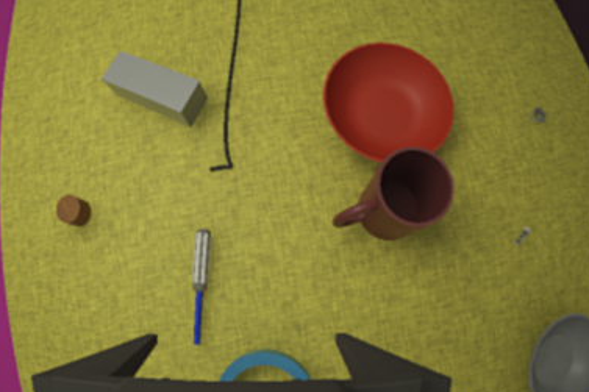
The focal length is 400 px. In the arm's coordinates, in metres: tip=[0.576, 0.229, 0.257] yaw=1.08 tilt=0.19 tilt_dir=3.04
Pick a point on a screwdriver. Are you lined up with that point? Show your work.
Screwdriver: pixel (200, 275)
Spot straight below the gripper: (276, 305)
Gap right in the picture: about -0.077 m
Gap up in the picture: about 0.032 m
Picture right, in the arm's axes = (cos(yaw), sin(yaw)) = (cos(1.08), sin(1.08)) = (0.471, 0.882)
Picture up, in the arm's axes = (-sin(yaw), cos(yaw)) = (-0.882, 0.471)
Move = gap right * picture right + gap up * picture up = -0.077 * (0.471, 0.882) + 0.032 * (-0.882, 0.471) = (-0.064, -0.053) m
Goal = tip + move = (0.576, 0.229) + (-0.064, -0.053) = (0.512, 0.176) m
Length of the move = sqrt((-0.064)^2 + (-0.053)^2) = 0.083 m
Lined up (within 0.02 m)? 0.083 >= 0.02, so no
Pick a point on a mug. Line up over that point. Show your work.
Mug: pixel (403, 192)
Spot straight below the gripper: (276, 305)
Gap right in the picture: about 0.143 m
Gap up in the picture: about 0.117 m
Picture right, in the arm's axes = (cos(yaw), sin(yaw)) = (cos(1.08), sin(1.08)) = (0.471, 0.882)
Picture up, in the arm's axes = (-sin(yaw), cos(yaw)) = (-0.882, 0.471)
Move = gap right * picture right + gap up * picture up = 0.143 * (0.471, 0.882) + 0.117 * (-0.882, 0.471) = (-0.036, 0.181) m
Goal = tip + move = (0.576, 0.229) + (-0.036, 0.181) = (0.540, 0.410) m
Length of the move = sqrt((-0.036)^2 + 0.181^2) = 0.185 m
Lined up before the move (within 0.02 m)? 0.185 >= 0.02, so no
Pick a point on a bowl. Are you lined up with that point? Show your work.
Bowl: pixel (388, 100)
Spot straight below the gripper: (276, 305)
Gap right in the picture: about 0.136 m
Gap up in the picture: about 0.228 m
Picture right, in the arm's axes = (cos(yaw), sin(yaw)) = (cos(1.08), sin(1.08)) = (0.471, 0.882)
Picture up, in the arm's axes = (-sin(yaw), cos(yaw)) = (-0.882, 0.471)
Move = gap right * picture right + gap up * picture up = 0.136 * (0.471, 0.882) + 0.228 * (-0.882, 0.471) = (-0.137, 0.227) m
Goal = tip + move = (0.576, 0.229) + (-0.137, 0.227) = (0.439, 0.456) m
Length of the move = sqrt((-0.137)^2 + 0.227^2) = 0.265 m
Lined up (within 0.02 m)? 0.265 >= 0.02, so no
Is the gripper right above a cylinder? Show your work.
Cylinder: pixel (74, 211)
Spot straight below the gripper: (276, 305)
Gap right in the picture: about -0.226 m
Gap up in the picture: about 0.100 m
Picture right, in the arm's axes = (cos(yaw), sin(yaw)) = (cos(1.08), sin(1.08)) = (0.471, 0.882)
Picture up, in the arm's axes = (-sin(yaw), cos(yaw)) = (-0.882, 0.471)
Move = gap right * picture right + gap up * picture up = -0.226 * (0.471, 0.882) + 0.100 * (-0.882, 0.471) = (-0.195, -0.152) m
Goal = tip + move = (0.576, 0.229) + (-0.195, -0.152) = (0.381, 0.077) m
Length of the move = sqrt((-0.195)^2 + (-0.152)^2) = 0.247 m
Lined up (within 0.02 m)? 0.247 >= 0.02, so no
